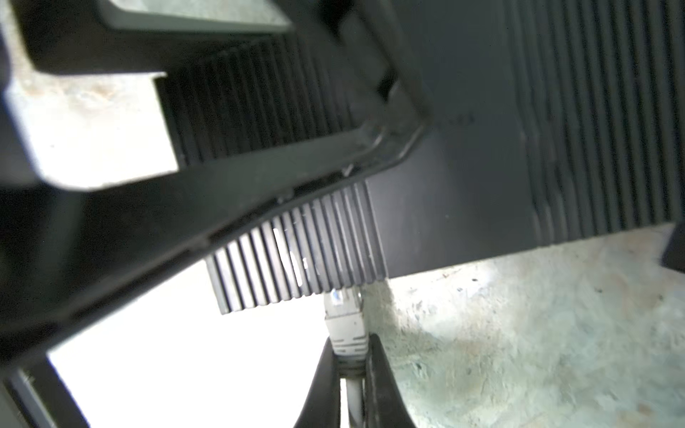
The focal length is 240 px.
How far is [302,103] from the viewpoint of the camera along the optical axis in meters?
0.067

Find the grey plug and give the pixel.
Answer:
(344, 322)

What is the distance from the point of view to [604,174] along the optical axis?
61 millimetres

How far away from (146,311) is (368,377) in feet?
0.337

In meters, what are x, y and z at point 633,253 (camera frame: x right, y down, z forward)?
(0.096, 0.014, 0.082)

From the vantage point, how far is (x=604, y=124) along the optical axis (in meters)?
0.061

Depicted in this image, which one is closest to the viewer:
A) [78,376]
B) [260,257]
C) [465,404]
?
[260,257]

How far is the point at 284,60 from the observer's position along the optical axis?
6.7cm

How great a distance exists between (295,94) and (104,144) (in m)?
0.091

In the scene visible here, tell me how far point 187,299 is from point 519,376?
0.137m

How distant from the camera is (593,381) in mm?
89

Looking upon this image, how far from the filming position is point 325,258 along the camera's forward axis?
71 mm

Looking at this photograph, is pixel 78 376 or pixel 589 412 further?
pixel 78 376

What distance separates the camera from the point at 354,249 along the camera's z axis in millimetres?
70

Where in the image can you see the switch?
(463, 166)

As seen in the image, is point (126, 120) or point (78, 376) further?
point (78, 376)

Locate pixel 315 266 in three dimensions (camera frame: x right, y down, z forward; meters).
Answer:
(-0.011, 0.016, 0.072)

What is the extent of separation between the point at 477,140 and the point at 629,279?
0.253ft

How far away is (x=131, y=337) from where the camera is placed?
110 mm
